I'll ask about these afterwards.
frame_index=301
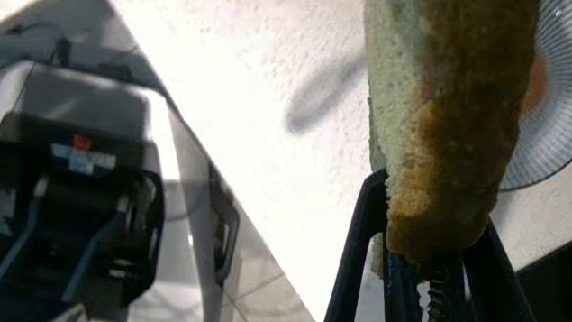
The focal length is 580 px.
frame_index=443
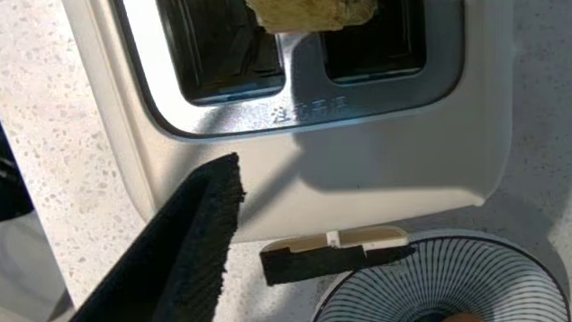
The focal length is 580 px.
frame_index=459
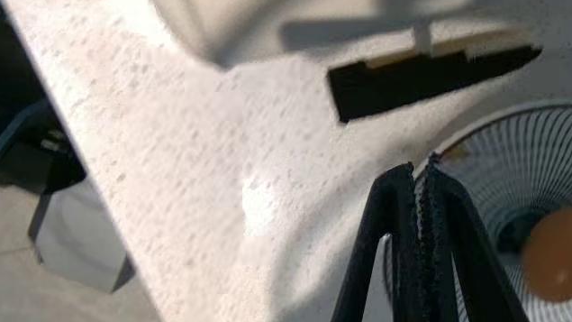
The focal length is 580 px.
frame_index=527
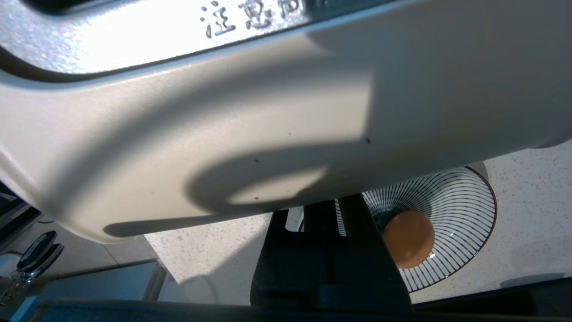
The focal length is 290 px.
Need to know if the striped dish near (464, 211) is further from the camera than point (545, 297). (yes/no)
no

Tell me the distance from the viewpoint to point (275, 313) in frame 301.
Depth: 1413 millimeters.

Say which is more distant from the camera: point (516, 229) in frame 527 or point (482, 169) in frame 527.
Point (516, 229) in frame 527 is more distant.

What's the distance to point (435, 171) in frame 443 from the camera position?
Its depth is about 159 millimeters.

